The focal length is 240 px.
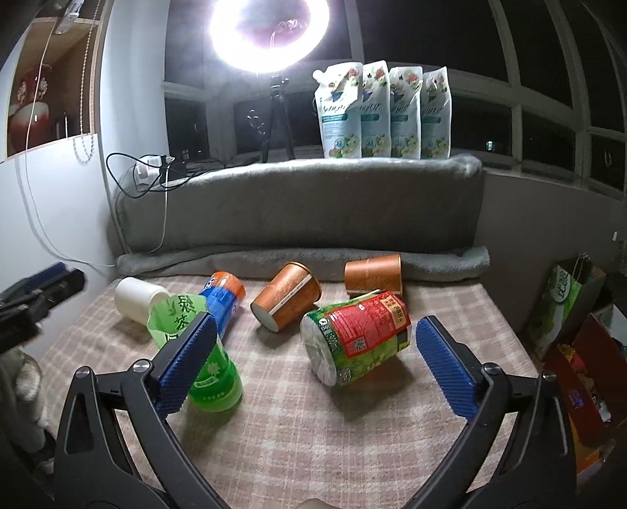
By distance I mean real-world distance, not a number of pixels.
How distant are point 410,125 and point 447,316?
14.70 inches

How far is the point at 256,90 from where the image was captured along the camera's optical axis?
0.967m

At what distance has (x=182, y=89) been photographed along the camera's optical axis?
2.364 feet

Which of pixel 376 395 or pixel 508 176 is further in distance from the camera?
pixel 508 176

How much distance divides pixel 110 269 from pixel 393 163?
72.6 cm

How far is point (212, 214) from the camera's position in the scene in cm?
44.4

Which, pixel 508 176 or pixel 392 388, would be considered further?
pixel 508 176

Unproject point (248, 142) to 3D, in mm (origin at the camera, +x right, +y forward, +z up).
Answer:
(-343, 1129, 543)

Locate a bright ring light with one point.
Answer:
(270,31)

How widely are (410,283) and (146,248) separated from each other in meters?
0.596

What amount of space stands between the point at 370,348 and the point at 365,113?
0.441 metres

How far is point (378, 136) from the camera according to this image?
454 millimetres

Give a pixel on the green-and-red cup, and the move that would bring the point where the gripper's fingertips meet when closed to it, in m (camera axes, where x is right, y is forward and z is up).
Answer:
[354, 343], offset (0.034, 0.069, -0.046)

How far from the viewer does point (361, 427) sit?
6.96 inches

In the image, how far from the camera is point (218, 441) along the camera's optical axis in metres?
0.163

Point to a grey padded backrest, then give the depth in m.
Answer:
[313,207], 0.410 m

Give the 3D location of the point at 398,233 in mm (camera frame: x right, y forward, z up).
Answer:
(146, 407, 25)

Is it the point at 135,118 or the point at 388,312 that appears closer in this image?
the point at 388,312

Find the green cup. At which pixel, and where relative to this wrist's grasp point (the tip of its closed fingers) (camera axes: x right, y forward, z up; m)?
(213, 376), offset (-0.090, 0.050, -0.077)

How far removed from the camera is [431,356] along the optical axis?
0.089 m

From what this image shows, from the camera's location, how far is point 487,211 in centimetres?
36.3
